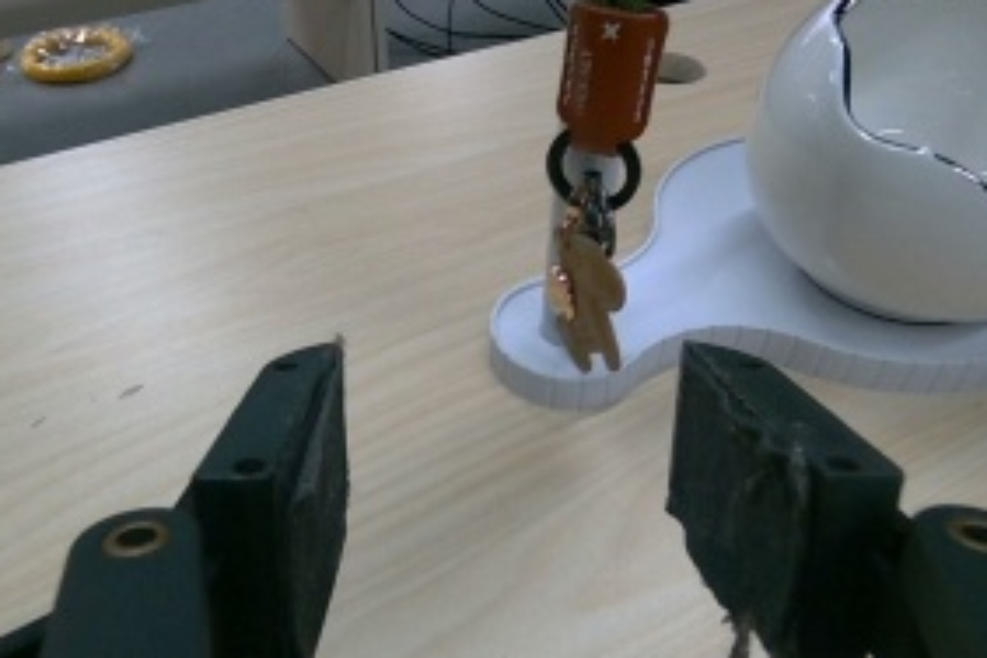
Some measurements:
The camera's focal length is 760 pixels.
The estimated length of the tag near <614, 40> is 3.7 cm.
Side to side, the width of the tag near <614, 40> is about 2.3 cm.
Comparing how far the tag near <614, 40> and the white stand near <722, 292> are from the camera, the farther is the white stand.
